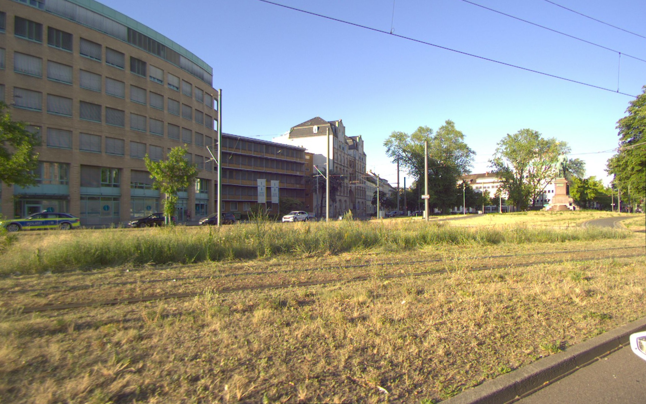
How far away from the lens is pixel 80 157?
125 ft

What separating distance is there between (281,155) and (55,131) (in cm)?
4559

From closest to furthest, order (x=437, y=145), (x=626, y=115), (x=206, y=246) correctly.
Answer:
(x=206, y=246) < (x=626, y=115) < (x=437, y=145)

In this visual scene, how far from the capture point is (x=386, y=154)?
76995 mm

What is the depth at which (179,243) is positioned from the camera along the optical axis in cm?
902

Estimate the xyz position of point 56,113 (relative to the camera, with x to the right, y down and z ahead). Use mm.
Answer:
(-29502, -9518, 36274)

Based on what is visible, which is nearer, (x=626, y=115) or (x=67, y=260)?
(x=67, y=260)

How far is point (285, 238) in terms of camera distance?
10.9 metres

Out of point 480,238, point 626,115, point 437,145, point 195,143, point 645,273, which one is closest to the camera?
point 645,273

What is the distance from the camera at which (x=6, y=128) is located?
31.1 feet

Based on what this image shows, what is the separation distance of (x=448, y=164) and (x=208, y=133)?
50.8 meters

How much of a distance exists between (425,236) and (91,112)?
42.9 m

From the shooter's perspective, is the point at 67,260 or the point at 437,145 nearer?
the point at 67,260

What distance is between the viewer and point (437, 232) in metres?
12.6

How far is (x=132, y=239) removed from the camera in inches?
345

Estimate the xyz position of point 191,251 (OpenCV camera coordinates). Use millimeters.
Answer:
(-3694, 1256, 9148)

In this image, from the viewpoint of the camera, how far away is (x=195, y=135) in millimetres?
53623

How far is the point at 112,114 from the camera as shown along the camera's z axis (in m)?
41.1

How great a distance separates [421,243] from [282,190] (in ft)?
221

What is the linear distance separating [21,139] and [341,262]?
9879 millimetres

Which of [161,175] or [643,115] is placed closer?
[161,175]

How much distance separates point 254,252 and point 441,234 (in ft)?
23.5

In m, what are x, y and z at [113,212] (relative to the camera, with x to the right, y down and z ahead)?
(-26.47, 1.01, 41.29)
